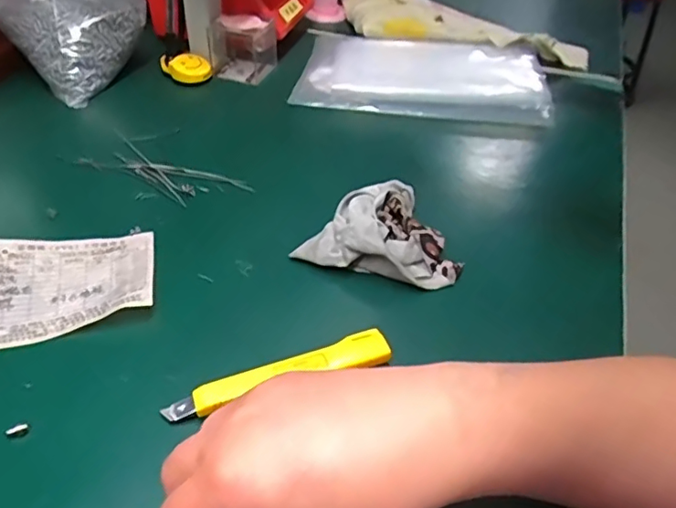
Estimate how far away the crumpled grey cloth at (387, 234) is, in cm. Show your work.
Opposite edges: (296, 247), (455, 283)
Physical size parallel to the image plane ≈ 12.0 cm
Size in the image = √((455 - 296)² + (283 - 247)²) = 163 px
Focal length ≈ 570 px
Depth = focal length · physical size / size in the image = 570 · 12.0 / 163 = 42.0 cm
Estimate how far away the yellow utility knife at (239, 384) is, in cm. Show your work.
Opposite edges: (160, 410), (388, 343)
Physical size parallel to the image plane ≈ 13.6 cm
Size in the image = √((388 - 160)² + (410 - 343)²) = 238 px
Depth = focal length · physical size / size in the image = 570 · 13.6 / 238 = 32.6 cm
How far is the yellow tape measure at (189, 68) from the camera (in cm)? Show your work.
Opposite edges: (162, 70), (212, 67)
Physical size parallel to the image plane ≈ 5.4 cm
Size in the image = √((212 - 162)² + (70 - 67)²) = 50 px
Depth = focal length · physical size / size in the image = 570 · 5.4 / 50 = 61.6 cm
